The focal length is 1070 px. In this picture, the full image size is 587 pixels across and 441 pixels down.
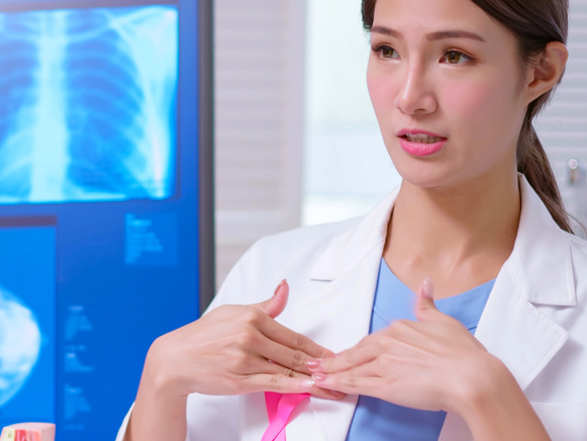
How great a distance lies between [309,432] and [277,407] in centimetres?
6

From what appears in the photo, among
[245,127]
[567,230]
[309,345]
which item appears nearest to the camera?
[309,345]

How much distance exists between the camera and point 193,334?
1287 millimetres

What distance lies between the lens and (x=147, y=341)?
160 centimetres

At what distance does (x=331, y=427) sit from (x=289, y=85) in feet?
4.78

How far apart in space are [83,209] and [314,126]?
3.81 ft

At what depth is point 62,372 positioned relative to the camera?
1.60 metres

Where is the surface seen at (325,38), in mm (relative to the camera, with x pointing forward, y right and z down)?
(2669, 75, -441)

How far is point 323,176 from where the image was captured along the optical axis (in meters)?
2.69

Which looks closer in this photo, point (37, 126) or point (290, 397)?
point (290, 397)

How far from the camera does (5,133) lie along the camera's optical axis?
1.62 metres

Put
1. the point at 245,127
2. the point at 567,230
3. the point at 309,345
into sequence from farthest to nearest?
the point at 245,127 > the point at 567,230 > the point at 309,345

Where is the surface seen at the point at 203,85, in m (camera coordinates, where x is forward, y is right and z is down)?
(1.64, -0.14, -0.21)

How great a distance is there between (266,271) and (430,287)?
0.30m

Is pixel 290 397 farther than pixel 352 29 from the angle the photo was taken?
No

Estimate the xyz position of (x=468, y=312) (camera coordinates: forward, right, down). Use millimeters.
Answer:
(1376, 216, 115)

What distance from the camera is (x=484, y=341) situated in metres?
1.31

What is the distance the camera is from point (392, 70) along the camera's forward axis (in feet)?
4.42

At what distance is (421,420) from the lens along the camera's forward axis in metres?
1.30

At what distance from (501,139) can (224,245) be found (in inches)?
53.6

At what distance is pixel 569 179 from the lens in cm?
249

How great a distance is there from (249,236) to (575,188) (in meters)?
0.75
